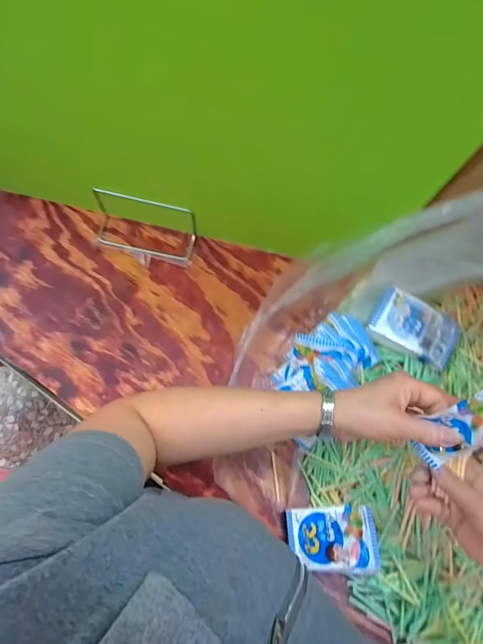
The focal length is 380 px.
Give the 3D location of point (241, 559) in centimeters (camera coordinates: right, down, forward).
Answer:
(0.0, 16.9, 27.0)

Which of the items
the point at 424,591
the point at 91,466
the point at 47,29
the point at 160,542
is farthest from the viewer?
the point at 47,29

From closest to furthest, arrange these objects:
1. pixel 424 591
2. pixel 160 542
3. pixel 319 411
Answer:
pixel 160 542
pixel 319 411
pixel 424 591

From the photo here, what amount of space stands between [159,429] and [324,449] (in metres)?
0.262

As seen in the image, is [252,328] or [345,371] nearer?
[252,328]

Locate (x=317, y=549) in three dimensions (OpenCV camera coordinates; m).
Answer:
(0.093, 0.281, 0.471)

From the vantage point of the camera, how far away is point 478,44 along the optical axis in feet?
1.336

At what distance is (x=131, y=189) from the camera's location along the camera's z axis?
3.115 feet

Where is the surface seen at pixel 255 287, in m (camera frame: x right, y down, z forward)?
(0.021, -0.053, 0.599)

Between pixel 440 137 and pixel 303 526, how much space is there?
0.494 m

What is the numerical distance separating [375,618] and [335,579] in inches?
2.49

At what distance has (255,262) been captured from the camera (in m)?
0.610

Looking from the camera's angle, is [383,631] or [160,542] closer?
[160,542]

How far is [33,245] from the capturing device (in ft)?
1.937

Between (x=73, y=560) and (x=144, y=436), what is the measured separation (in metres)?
0.165

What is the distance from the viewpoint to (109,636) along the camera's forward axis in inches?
7.04

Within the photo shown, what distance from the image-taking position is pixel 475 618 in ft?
1.501

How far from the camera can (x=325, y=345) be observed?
512 millimetres

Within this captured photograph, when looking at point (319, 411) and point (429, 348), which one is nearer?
point (319, 411)

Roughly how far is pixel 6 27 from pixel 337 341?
741 millimetres

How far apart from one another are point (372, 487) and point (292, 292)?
0.269m

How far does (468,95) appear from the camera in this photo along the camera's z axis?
16.75 inches

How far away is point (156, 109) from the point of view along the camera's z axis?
0.871 meters
